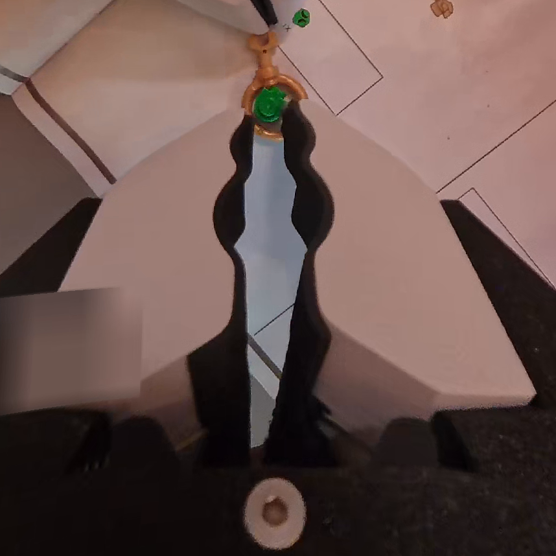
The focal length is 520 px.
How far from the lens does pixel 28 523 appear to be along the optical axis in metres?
0.056

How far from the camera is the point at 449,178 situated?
0.147 m

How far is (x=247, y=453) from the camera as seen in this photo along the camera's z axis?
0.180 metres

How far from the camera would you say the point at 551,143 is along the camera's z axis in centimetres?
14.2

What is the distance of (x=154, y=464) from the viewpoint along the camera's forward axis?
62 mm

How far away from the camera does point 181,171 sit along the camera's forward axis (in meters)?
0.099

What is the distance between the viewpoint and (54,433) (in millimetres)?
65
